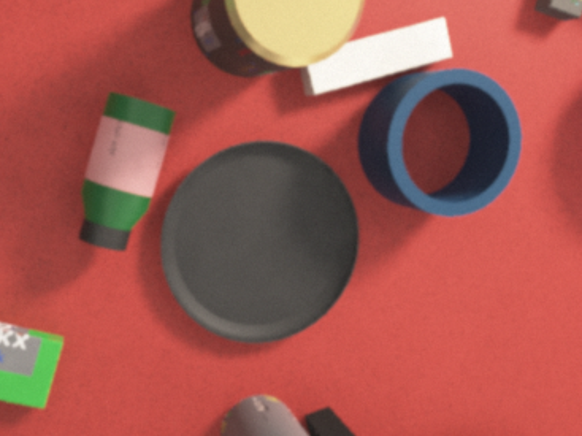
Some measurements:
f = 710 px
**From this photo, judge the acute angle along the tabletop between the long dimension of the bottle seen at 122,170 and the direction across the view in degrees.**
72

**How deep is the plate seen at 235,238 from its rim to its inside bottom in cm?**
0.8

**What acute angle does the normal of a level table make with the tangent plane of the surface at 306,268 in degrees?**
90

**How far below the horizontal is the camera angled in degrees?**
71

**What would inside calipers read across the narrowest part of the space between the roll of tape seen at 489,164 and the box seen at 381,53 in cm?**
0.4

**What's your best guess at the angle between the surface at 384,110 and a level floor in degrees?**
90

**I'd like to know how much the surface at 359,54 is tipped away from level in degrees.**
0

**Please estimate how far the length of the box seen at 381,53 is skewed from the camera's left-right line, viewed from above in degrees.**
14

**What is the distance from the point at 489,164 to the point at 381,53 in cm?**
10.5

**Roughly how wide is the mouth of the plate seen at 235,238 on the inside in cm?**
13.4

